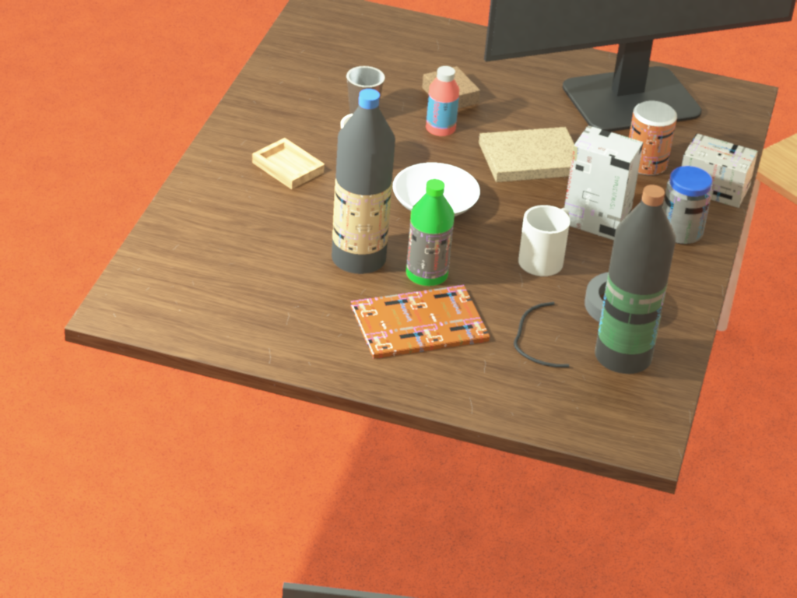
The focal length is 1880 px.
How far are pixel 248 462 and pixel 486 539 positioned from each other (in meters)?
0.515

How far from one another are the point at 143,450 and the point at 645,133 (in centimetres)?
129.1

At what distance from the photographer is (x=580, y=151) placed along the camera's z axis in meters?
3.036

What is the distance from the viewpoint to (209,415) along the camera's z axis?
12.964ft

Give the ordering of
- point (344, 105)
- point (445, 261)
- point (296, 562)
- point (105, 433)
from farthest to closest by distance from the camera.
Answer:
point (105, 433) → point (296, 562) → point (344, 105) → point (445, 261)

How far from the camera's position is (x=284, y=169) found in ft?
10.493

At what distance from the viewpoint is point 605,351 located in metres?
2.846

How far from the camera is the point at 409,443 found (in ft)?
12.877

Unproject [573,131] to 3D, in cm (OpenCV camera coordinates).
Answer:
(31.0, -29.6, 334.7)

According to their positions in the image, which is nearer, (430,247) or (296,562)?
(430,247)

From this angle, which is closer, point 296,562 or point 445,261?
point 445,261

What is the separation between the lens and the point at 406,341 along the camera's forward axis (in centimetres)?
286.4

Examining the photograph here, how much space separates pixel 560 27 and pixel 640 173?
0.289 metres

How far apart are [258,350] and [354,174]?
0.305 metres

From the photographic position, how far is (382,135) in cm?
285.4

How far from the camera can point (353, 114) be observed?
9.370ft

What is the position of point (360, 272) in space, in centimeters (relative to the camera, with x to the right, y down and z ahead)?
(-6.0, -4.3, 299.6)
